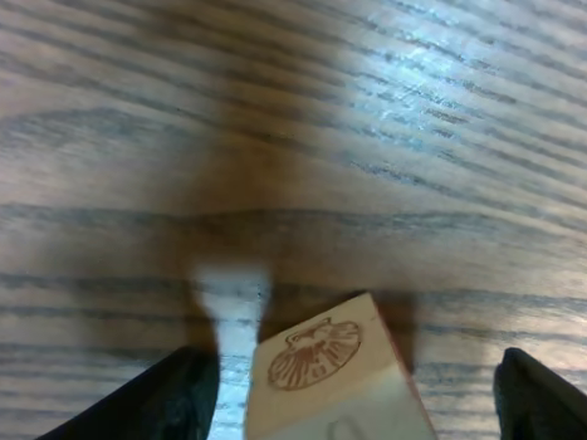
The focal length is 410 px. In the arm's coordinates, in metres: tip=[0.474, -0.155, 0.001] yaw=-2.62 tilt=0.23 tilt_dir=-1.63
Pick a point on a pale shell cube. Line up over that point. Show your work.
Pale shell cube: pixel (327, 365)
Spot straight below the gripper: (335, 371)
Gap right in the picture ≈ -0.003 m
Gap up in the picture ≈ 0.010 m
Picture right, in the arm's axes = (cos(yaw), sin(yaw)) = (cos(-2.62), sin(-2.62)) = (-0.867, -0.498)
Picture up, in the arm's axes = (-sin(yaw), cos(yaw)) = (0.498, -0.867)
Move = gap right · picture right + gap up · picture up = -0.003 · (-0.867, -0.498) + 0.010 · (0.498, -0.867) = (0.008, -0.007) m
Goal = tip + move = (0.474, -0.155) + (0.008, -0.007) = (0.482, -0.162) m
Distance to move = √(0.008² + (-0.007)²) = 0.011 m
Lined up to begin with (within 0.02 m)? 0.011 < 0.02, so yes
